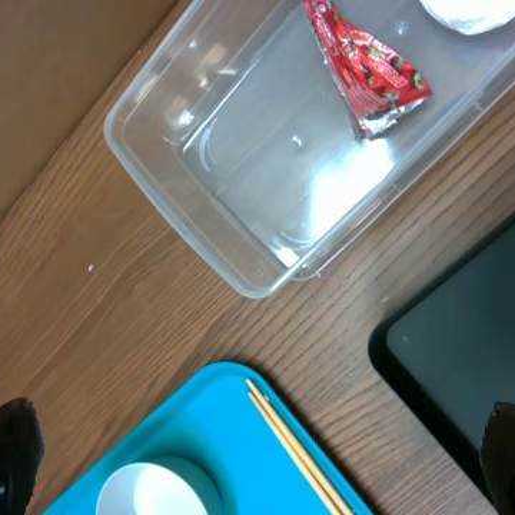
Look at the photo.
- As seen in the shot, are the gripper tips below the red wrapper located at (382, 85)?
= yes
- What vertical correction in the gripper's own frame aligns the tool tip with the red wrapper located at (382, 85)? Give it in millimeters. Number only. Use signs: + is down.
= -42
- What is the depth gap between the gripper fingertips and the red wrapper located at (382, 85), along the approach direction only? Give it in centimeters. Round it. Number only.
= 32
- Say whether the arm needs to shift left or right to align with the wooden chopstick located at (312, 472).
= right
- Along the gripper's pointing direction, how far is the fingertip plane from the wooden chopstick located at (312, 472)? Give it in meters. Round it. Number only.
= 0.22
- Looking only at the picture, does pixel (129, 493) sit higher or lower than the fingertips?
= lower
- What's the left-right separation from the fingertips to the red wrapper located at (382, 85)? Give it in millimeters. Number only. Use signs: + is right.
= 96
